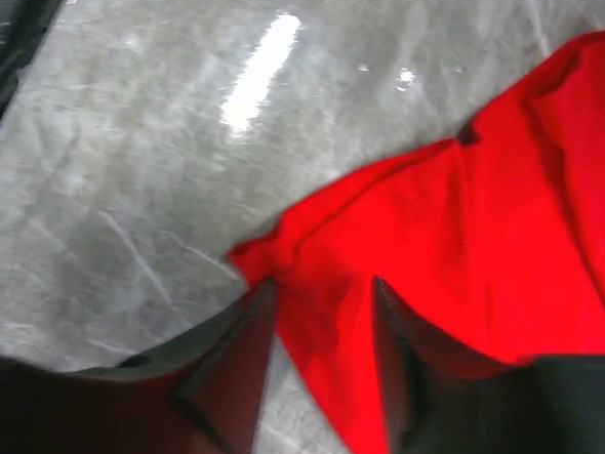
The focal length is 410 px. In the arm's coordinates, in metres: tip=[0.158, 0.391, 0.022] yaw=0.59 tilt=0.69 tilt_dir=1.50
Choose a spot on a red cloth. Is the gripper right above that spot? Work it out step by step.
Red cloth: pixel (514, 236)
Spot straight below the gripper: (313, 279)
Gap right in the image ≈ 0.109 m
Gap up in the image ≈ 0.001 m
Image right, in the arm's axes = (cos(yaw), sin(yaw)) = (cos(0.59), sin(0.59)) = (0.831, 0.556)
Image up, in the arm's axes = (-sin(yaw), cos(yaw)) = (-0.556, 0.831)
Move = gap right × image right + gap up × image up = 0.109 × (0.831, 0.556) + 0.001 × (-0.556, 0.831) = (0.090, 0.061) m
Goal = tip + move = (0.158, 0.391) + (0.090, 0.061) = (0.248, 0.452) m
Length of the move = √(0.090² + 0.061²) = 0.109 m
Lined up (within 0.02 m)? 0.109 ≥ 0.02, so no
